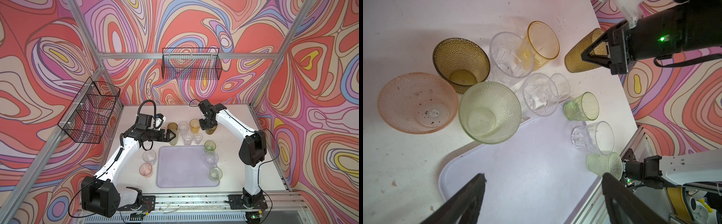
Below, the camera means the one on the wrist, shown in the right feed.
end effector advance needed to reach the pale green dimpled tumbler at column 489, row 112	6.9in.
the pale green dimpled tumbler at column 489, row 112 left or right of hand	Left.
